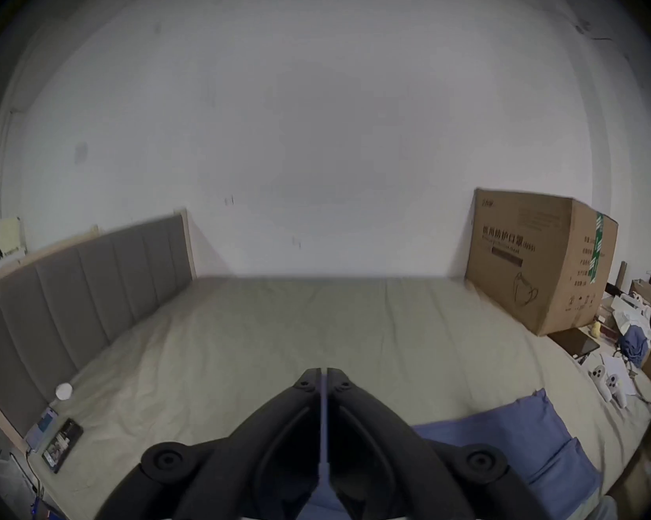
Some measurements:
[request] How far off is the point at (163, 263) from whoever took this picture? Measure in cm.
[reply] 81.2 cm.
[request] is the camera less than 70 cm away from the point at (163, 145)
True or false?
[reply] False.
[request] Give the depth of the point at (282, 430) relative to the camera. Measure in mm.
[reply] 60 mm.
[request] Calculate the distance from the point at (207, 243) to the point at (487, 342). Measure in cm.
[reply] 125.7 cm.
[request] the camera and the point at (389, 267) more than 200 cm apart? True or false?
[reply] False.
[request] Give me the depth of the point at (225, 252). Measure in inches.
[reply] 41.7 in.
